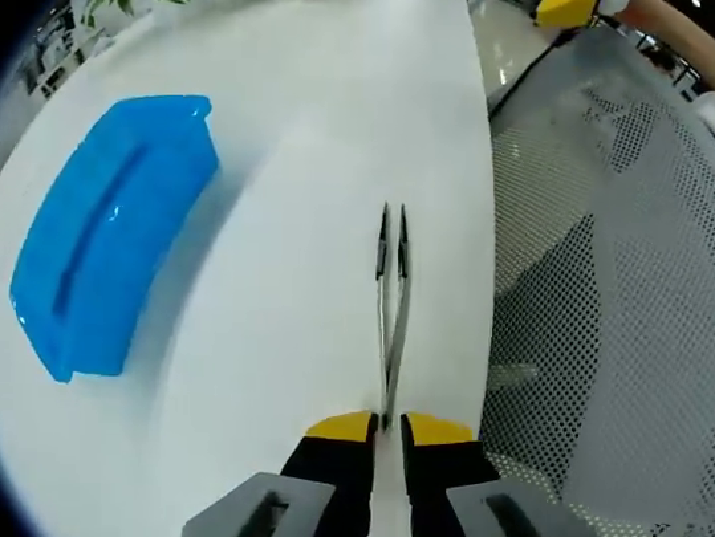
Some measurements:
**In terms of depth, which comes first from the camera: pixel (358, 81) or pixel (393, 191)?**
pixel (393, 191)

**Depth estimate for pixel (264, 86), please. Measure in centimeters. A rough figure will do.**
22

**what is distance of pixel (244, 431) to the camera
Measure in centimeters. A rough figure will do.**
12

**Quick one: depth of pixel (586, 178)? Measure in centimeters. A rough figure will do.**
14

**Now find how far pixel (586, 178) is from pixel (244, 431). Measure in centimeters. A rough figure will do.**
27

